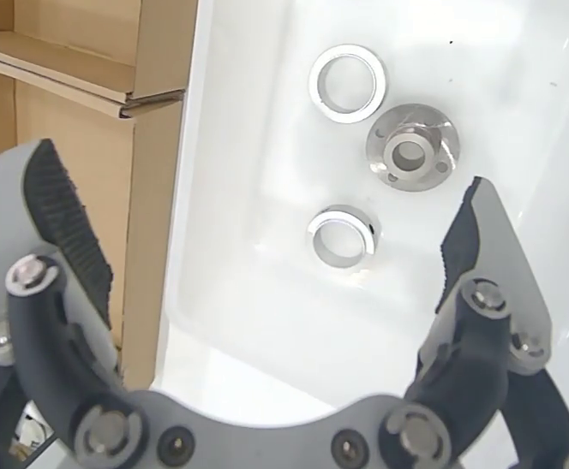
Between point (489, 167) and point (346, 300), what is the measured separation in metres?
0.143

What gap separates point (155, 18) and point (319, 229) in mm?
183

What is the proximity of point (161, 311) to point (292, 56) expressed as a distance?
270 millimetres

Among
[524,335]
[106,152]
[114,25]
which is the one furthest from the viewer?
[106,152]

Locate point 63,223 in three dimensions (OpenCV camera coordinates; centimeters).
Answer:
(-5.2, -0.2, 9.4)

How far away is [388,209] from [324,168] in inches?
2.04

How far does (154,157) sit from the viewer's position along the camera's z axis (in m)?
0.292

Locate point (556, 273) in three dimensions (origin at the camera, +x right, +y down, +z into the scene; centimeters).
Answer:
(16.8, 2.4, 26.4)

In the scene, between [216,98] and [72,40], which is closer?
[216,98]

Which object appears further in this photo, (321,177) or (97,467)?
(321,177)

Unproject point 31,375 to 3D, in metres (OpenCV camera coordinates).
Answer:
(-0.041, 0.023, 0.068)

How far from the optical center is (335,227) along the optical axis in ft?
0.999

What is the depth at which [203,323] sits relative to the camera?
0.276 m

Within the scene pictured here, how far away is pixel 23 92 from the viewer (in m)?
0.370

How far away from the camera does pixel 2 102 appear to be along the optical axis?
0.371m

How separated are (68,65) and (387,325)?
0.310 metres

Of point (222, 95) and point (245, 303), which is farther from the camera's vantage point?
point (245, 303)

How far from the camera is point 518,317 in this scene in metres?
0.086

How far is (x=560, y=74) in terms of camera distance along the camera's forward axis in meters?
0.217

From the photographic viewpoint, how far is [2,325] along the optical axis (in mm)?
77

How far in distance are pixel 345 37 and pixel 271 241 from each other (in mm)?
165

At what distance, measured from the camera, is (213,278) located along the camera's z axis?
35.8 centimetres

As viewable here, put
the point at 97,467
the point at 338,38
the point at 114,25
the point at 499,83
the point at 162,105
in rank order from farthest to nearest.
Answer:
the point at 114,25
the point at 162,105
the point at 338,38
the point at 499,83
the point at 97,467
